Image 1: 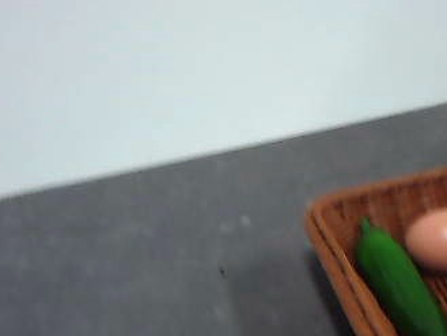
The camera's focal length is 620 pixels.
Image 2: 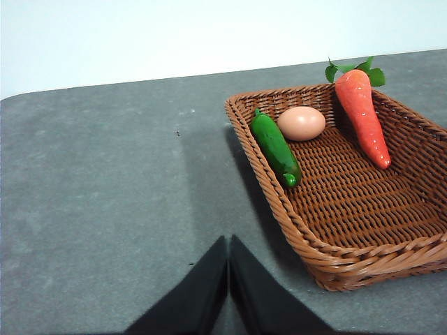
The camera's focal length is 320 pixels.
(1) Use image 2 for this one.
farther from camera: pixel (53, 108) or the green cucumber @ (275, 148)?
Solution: pixel (53, 108)
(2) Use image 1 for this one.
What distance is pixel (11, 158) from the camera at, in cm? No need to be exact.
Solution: around 75 cm
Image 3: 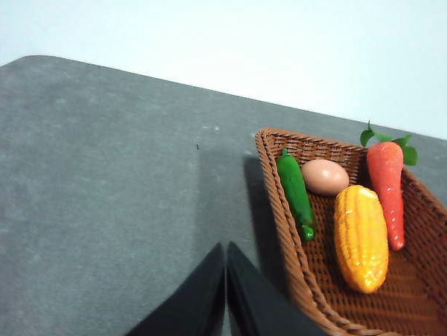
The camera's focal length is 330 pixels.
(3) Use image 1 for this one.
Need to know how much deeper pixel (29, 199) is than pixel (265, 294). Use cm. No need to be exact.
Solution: around 29 cm
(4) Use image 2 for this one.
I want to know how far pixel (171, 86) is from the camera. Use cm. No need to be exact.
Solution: around 67 cm
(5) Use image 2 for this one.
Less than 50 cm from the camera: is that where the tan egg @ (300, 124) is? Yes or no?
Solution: yes
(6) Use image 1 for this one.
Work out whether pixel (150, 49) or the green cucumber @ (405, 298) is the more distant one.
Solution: pixel (150, 49)
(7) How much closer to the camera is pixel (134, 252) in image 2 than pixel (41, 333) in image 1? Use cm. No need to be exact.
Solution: 19 cm
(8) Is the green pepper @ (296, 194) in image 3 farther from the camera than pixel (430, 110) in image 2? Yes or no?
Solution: no
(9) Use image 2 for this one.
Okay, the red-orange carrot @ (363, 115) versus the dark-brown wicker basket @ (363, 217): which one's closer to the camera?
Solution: the dark-brown wicker basket
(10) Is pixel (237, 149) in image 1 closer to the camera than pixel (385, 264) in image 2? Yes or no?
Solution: no
